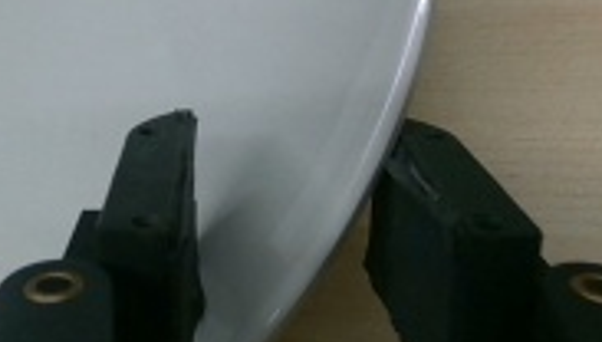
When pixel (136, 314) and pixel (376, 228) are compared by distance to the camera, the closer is pixel (136, 314).
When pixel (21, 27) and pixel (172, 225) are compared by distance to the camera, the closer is pixel (172, 225).
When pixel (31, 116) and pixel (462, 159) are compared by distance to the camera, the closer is pixel (462, 159).
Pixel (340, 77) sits 103 mm from the camera.
